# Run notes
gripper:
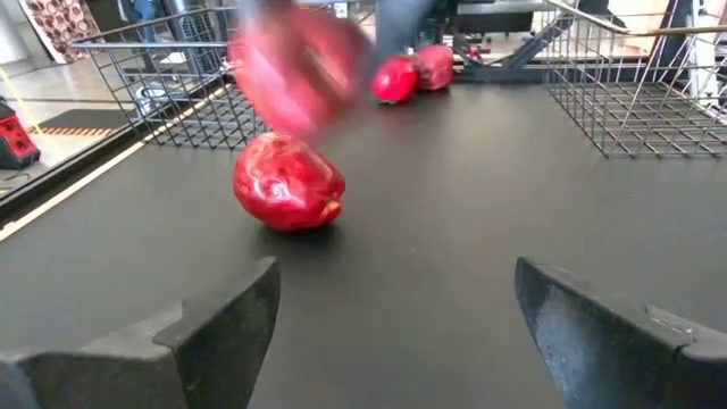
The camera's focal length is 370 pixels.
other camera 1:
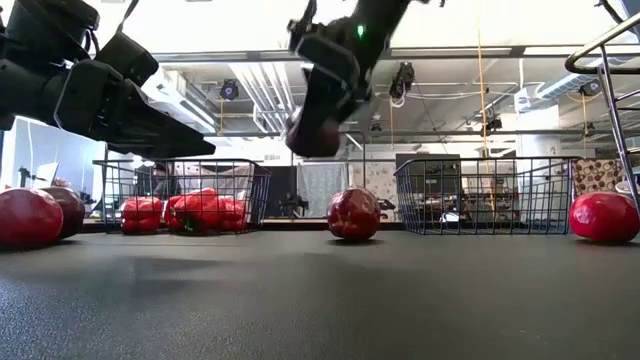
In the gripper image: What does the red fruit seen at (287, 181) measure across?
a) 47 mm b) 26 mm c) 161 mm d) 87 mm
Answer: d
